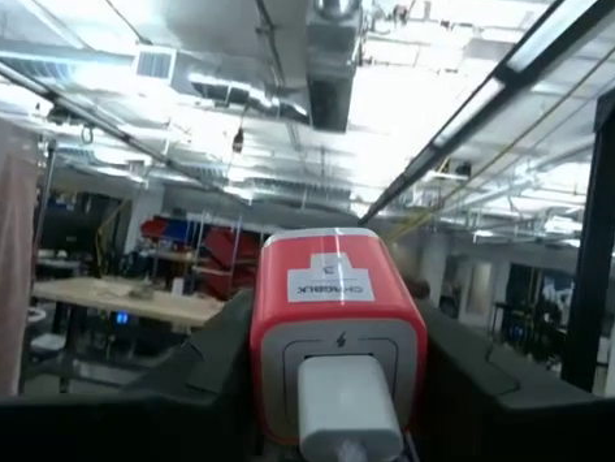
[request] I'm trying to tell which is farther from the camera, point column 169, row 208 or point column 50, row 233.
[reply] point column 169, row 208
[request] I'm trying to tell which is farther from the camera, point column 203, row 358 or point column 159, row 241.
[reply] point column 159, row 241
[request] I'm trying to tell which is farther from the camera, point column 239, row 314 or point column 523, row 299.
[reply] point column 523, row 299
